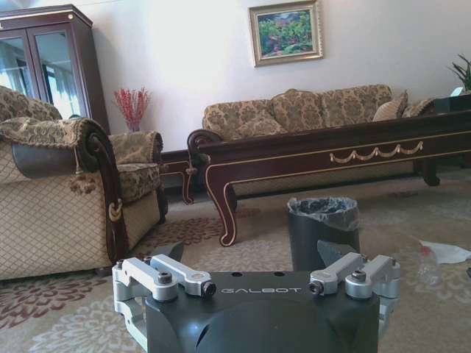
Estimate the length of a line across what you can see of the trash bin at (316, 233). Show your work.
True size ≈ 19.8 cm
Edge pixels: (289, 234), (357, 233)
Size in the image = √((357 − 289)² + (234 − 233)²) = 68 px
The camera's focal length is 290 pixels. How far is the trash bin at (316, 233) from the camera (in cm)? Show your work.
Depth = focal length × true size / size in the image = 290 × 19.8 / 68 = 84.4 cm
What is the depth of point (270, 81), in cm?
338.0
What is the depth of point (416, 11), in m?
3.306
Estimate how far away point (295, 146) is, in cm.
138.2
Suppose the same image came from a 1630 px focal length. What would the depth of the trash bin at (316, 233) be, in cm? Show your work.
Depth = focal length × true size / size in the image = 1630 × 19.8 / 68 = 474.6 cm
